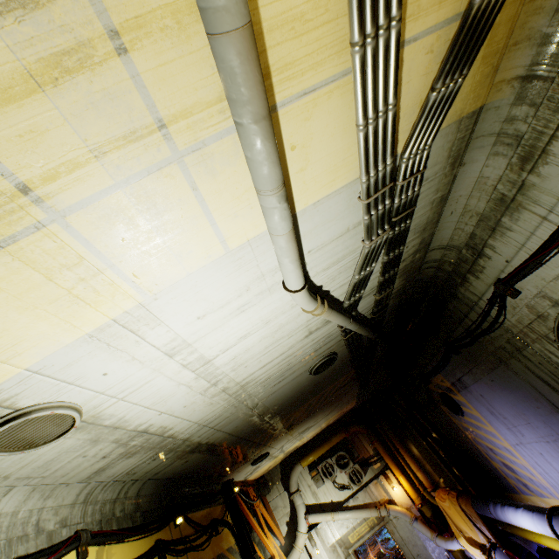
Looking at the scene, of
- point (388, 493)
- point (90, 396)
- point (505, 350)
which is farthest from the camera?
point (388, 493)

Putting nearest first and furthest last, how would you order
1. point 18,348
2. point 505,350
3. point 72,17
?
point 72,17 → point 18,348 → point 505,350

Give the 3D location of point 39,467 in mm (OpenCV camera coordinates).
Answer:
(-3091, 2427, 3604)

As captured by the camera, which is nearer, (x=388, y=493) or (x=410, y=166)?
(x=410, y=166)

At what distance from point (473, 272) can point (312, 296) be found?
12.1 ft

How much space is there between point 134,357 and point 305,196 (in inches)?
101

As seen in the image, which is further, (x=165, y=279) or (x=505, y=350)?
(x=505, y=350)

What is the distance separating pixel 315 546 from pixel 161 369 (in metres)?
14.7

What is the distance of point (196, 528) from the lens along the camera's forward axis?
726 cm

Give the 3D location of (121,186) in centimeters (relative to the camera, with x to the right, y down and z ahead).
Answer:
(-106, -63, 188)

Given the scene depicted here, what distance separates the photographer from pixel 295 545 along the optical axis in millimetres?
12586

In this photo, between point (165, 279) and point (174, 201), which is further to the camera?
point (165, 279)

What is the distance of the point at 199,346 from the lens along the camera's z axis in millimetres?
3646

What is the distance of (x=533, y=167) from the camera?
362 cm

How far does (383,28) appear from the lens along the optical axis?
1.94 meters

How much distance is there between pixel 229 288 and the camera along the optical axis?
3178mm

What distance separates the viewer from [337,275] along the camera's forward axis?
14.2 ft

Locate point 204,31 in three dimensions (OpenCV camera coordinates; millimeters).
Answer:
(-419, -1394, 1568)

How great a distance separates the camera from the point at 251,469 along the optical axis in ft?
39.1

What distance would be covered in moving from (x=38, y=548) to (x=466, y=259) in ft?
26.8

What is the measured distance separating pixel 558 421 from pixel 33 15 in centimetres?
887

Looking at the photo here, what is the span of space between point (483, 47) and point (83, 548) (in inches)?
327

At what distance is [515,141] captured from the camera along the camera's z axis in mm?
3621
